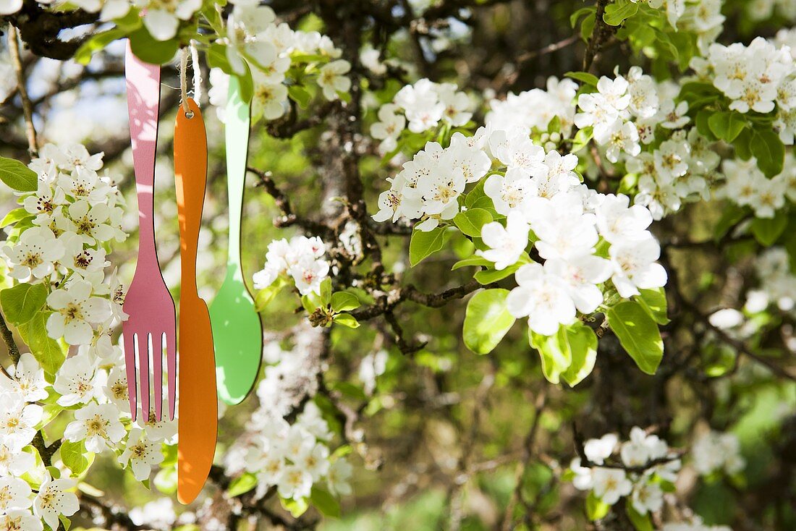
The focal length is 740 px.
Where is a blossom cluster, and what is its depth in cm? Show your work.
Pixel: (538, 211)
Edges: (414, 158), (662, 285)
Apparent size = sqrt((662 - 414)^2 + (285 - 158)^2) = 279 px
Physical size ≈ 10.5 cm
Depth = focal length * physical size / apparent size = 740 * 10.5 / 279 = 27.8 cm
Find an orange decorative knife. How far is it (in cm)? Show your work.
Pixel: (193, 312)
Edges: (190, 99), (193, 497)
Apparent size = sqrt((193 - 190)^2 + (497 - 99)^2) = 398 px
Physical size ≈ 16.5 cm
Depth = focal length * physical size / apparent size = 740 * 16.5 / 398 = 30.7 cm
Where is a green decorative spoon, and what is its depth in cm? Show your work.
Pixel: (234, 288)
Edges: (236, 78), (236, 403)
Apparent size = 403 - 78 = 325 px
Physical size ≈ 14.0 cm
Depth = focal length * physical size / apparent size = 740 * 14.0 / 325 = 31.9 cm
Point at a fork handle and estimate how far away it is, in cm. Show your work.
Pixel: (143, 145)
Edges: (129, 43), (148, 266)
Apparent size = sqrt((148 - 129)^2 + (266 - 43)^2) = 224 px
Physical size ≈ 9.4 cm
Depth = focal length * physical size / apparent size = 740 * 9.4 / 224 = 31.1 cm
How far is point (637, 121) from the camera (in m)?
0.373
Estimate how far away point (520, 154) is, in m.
0.315
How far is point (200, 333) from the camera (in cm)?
30.9
